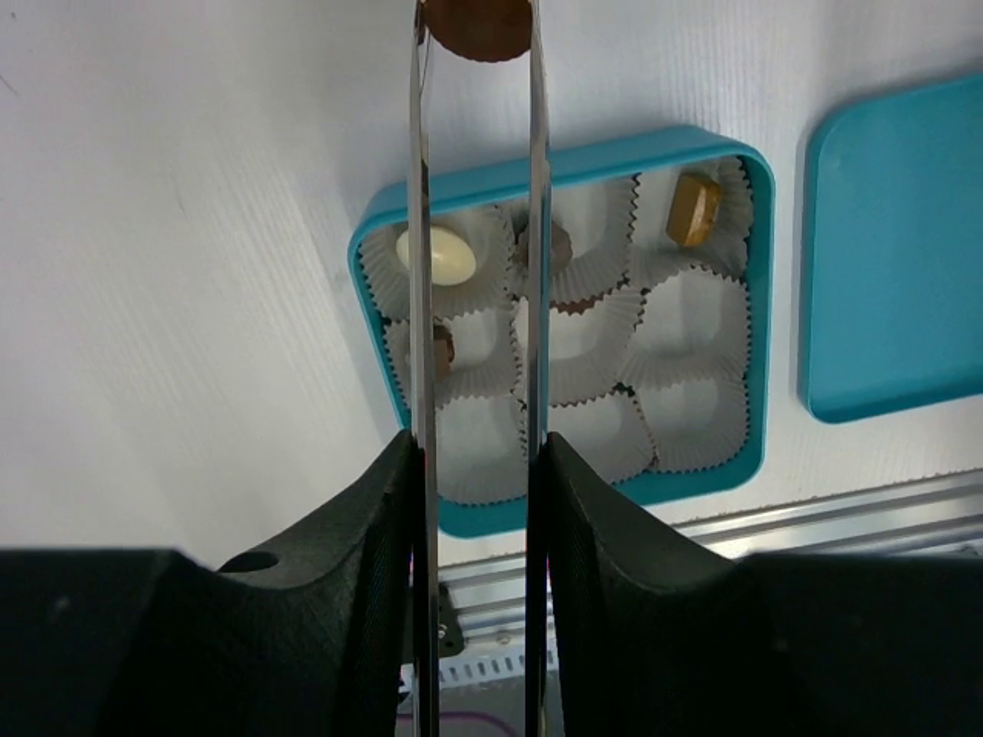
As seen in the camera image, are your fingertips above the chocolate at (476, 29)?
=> No.
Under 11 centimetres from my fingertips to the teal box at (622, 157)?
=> No
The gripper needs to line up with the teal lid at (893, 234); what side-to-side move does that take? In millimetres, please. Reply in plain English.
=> Compared with the fingertips, the teal lid at (893, 234) sits off to the side by 221 millimetres to the right.
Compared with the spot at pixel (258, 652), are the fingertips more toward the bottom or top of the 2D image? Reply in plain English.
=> The fingertips are nearer the top of the 2D image than the spot at pixel (258, 652).
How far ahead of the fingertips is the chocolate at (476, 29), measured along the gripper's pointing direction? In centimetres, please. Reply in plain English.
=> The remaining forward travel before the fingers are even with the chocolate at (476, 29) is 11.1 centimetres.
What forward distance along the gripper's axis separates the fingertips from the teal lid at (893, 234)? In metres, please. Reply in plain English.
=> The fingertips would draw even with the teal lid at (893, 234) after a forward move of 0.180 metres.
